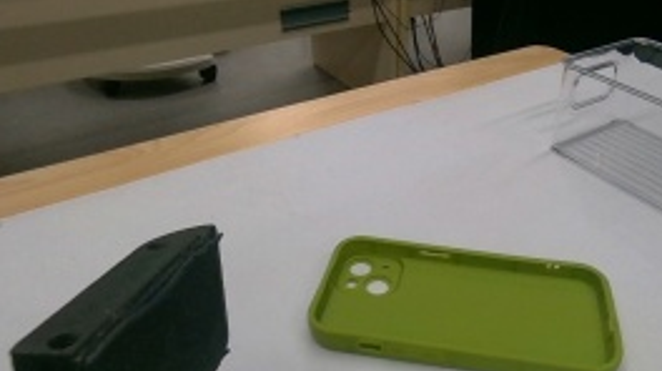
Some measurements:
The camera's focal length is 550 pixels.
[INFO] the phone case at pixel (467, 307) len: 15.3 centimetres
